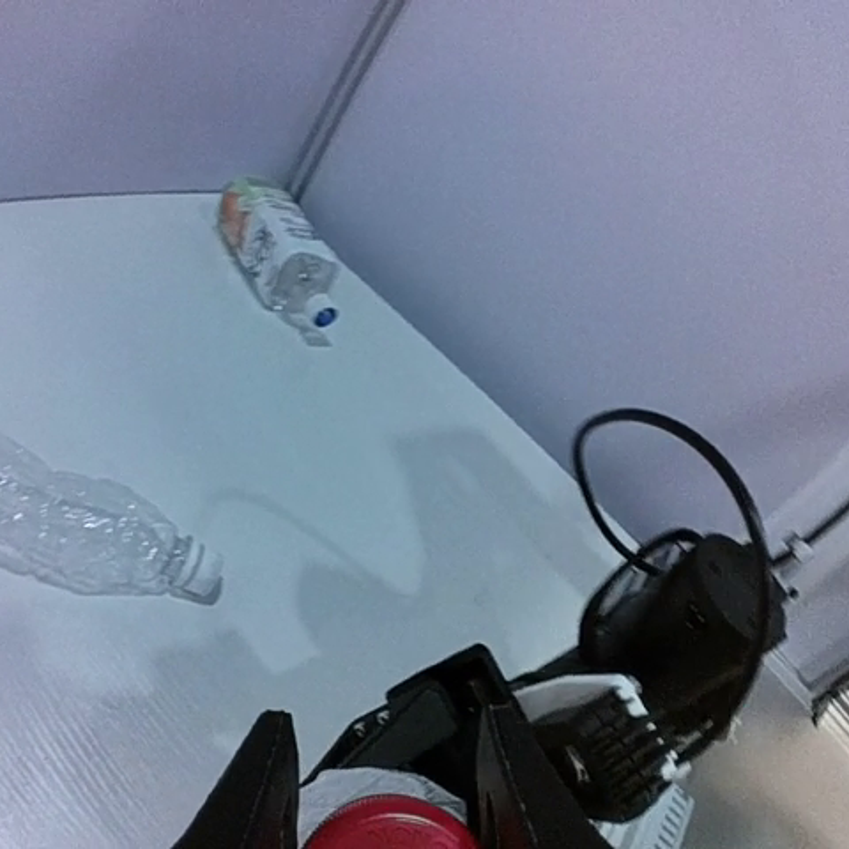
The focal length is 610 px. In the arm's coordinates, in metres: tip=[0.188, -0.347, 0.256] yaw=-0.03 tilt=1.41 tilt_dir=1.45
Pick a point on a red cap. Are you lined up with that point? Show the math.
Red cap: pixel (391, 825)
Going straight down, the gripper lands: below the picture
Gap right in the picture ~ 0.004 m
Gap up in the picture ~ -0.018 m (measured parallel to the ground, though from here the point appears above the landing spot)
Picture right, in the arm's axes = (cos(yaw), sin(yaw)) = (cos(-0.03), sin(-0.03)) = (1.000, -0.030)
Picture up, in the arm's axes = (-sin(yaw), cos(yaw)) = (0.030, 1.000)
Move = gap right * picture right + gap up * picture up = 0.004 * (1.000, -0.030) + (-0.018) * (0.030, 1.000) = (0.003, -0.018) m
New position = tip + move = (0.188, -0.347) + (0.003, -0.018) = (0.191, -0.365) m
Distance to move = sqrt(0.003**2 + (-0.018)**2) = 0.018 m
Lined up (within 0.02 m)? 0.018 < 0.02, so yes
